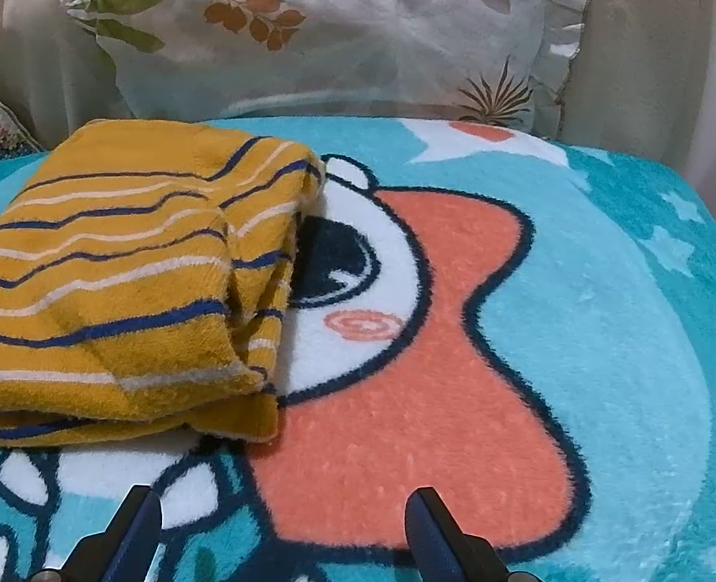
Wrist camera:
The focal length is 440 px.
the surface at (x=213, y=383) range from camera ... 5.4 inches.
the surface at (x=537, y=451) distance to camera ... 7.0 inches.
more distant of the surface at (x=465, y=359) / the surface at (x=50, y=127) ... The surface at (x=50, y=127).
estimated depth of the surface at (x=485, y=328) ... 9.0 inches.
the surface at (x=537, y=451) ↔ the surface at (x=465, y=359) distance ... 2.2 inches.
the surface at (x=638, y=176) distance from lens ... 15.6 inches.
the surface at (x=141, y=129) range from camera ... 12.1 inches.
